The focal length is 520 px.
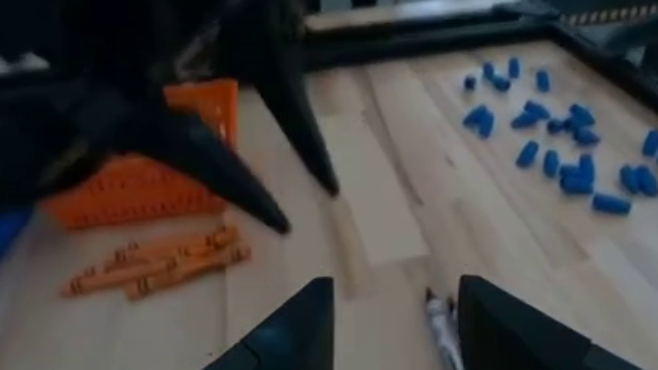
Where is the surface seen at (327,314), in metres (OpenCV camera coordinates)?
(0.000, 0.022, 0.087)

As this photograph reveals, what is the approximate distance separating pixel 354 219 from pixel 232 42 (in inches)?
8.29

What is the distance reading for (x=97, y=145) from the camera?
19.7cm

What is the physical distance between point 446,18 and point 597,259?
15.88 inches

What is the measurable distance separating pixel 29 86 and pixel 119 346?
383 millimetres

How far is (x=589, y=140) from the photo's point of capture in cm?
43.0

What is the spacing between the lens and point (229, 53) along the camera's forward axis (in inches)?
7.45

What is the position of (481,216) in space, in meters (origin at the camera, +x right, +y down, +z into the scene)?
(0.109, 0.022, 0.369)

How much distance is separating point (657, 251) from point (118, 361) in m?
0.336

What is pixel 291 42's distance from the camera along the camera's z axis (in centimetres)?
20.9

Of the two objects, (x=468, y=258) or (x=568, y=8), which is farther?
(x=568, y=8)

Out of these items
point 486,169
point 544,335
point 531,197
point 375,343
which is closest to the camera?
point 544,335

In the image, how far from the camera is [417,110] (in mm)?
501

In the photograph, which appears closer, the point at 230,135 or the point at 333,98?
the point at 230,135

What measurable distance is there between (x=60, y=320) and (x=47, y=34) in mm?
230

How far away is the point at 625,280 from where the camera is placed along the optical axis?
0.310m

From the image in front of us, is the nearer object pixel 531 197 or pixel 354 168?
pixel 531 197

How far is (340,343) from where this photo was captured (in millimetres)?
289

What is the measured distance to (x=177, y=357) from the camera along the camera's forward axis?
289mm

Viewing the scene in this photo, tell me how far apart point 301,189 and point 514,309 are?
0.328 metres

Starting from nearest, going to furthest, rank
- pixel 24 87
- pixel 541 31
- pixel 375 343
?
1. pixel 375 343
2. pixel 24 87
3. pixel 541 31

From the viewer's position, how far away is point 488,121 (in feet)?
1.514

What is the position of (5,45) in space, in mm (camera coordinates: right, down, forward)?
(-87, -37, 144)
